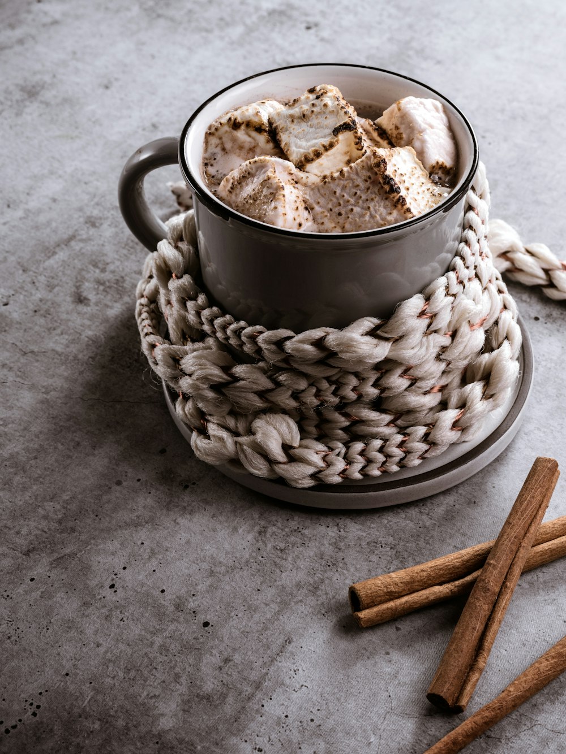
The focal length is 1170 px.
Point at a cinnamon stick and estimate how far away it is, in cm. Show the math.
Location: (492, 593)
Edges: (442, 708), (551, 459)
Apparent size = √((551 - 442)² + (708 - 459)²) = 272 px
True size ≈ 8.2 cm
Depth = focal length × true size / apparent size = 1170 × 8.2 / 272 = 35.3 cm
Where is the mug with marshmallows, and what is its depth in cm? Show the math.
Location: (314, 194)
Edges: (121, 209), (472, 178)
Apparent size = √((472 - 121)² + (209 - 178)²) = 352 px
True size ≈ 10.6 cm
Depth = focal length × true size / apparent size = 1170 × 10.6 / 352 = 35.2 cm
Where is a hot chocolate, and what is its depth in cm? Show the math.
Location: (329, 161)
Edges: (202, 161), (456, 161)
Apparent size = 456 - 202 = 254 px
True size ≈ 7.7 cm
Depth = focal length × true size / apparent size = 1170 × 7.7 / 254 = 35.5 cm
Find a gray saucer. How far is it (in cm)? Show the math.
Location: (414, 477)
Edges: (235, 480), (519, 426)
Apparent size = √((519 - 235)² + (480 - 426)²) = 289 px
True size ≈ 9.4 cm
Depth = focal length × true size / apparent size = 1170 × 9.4 / 289 = 38.1 cm
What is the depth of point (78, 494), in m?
0.39
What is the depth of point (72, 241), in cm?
48.6
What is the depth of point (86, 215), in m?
0.50
